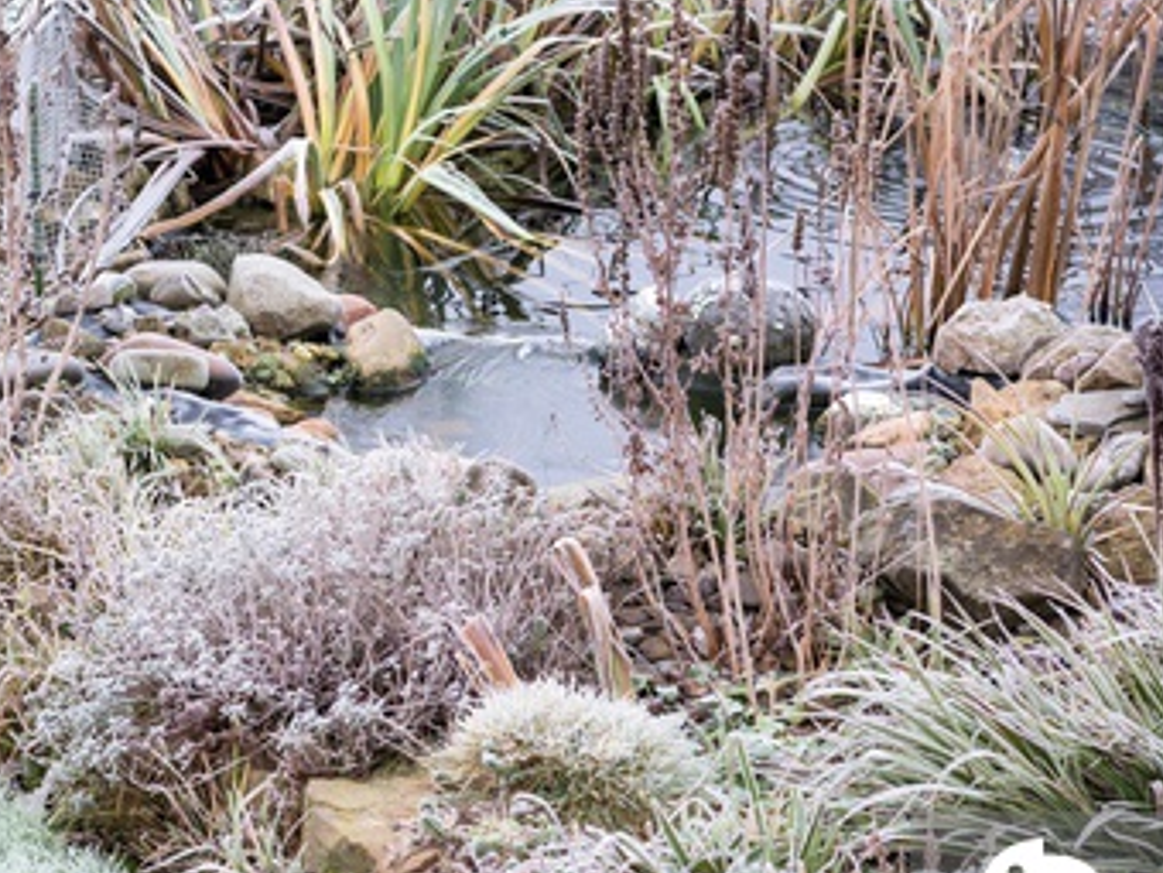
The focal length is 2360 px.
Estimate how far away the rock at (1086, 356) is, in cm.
428.1
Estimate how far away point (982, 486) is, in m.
3.63
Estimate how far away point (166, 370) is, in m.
4.75
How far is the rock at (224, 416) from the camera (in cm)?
447.3
